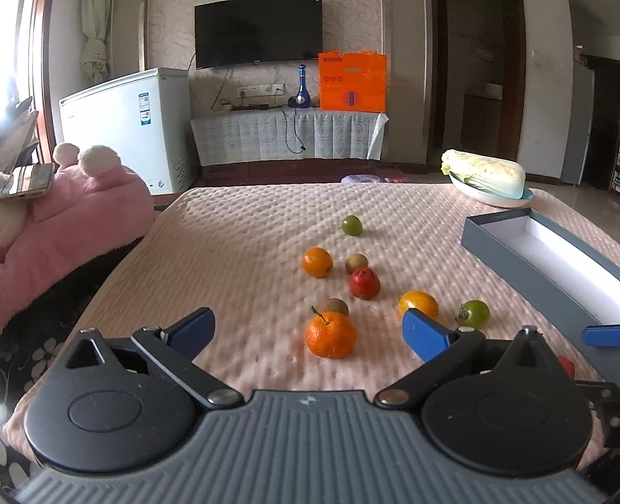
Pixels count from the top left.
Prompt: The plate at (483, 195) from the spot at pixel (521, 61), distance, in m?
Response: About 2.531 m

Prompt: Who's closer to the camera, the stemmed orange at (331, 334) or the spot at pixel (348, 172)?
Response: The stemmed orange at (331, 334)

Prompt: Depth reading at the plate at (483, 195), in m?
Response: About 0.475 m

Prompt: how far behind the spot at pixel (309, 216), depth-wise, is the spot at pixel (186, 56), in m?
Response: About 1.266 m

